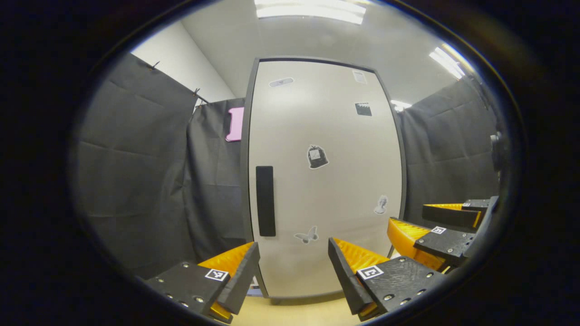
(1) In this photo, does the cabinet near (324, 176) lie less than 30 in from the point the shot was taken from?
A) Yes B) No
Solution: A) Yes
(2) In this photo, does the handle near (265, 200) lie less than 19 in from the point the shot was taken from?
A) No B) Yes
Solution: B) Yes
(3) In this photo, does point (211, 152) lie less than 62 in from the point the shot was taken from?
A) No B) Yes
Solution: B) Yes
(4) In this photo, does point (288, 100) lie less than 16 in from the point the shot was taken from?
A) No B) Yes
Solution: B) Yes
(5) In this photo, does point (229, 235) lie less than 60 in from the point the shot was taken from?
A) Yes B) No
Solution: A) Yes
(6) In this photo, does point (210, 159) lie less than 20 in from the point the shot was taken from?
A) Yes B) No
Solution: B) No
